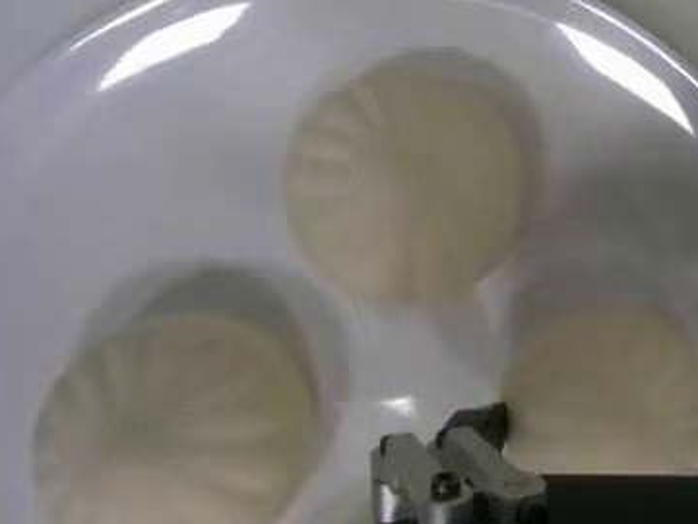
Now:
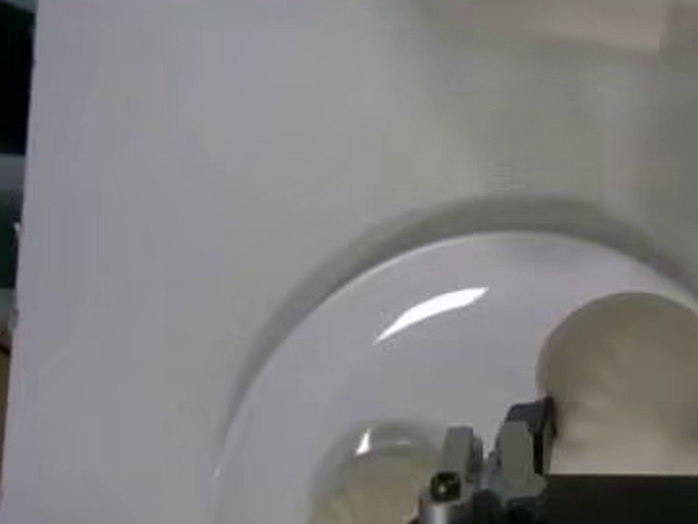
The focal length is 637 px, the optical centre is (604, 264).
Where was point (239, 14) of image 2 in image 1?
out of view
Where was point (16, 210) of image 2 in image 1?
out of view
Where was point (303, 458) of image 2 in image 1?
[61, 333]
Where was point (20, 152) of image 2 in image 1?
out of view
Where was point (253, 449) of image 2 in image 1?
out of view
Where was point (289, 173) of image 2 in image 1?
out of view
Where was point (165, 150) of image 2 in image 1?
out of view
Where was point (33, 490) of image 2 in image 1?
out of view
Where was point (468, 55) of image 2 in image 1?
out of view
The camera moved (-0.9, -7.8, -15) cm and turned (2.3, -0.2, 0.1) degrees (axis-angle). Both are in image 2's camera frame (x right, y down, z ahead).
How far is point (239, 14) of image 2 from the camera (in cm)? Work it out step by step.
Same point in image 1: out of view, so can't triangulate
Depth ≈ 37.4 cm
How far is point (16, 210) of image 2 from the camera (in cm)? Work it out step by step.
Same point in image 1: out of view, so can't triangulate
Depth ≈ 80.1 cm
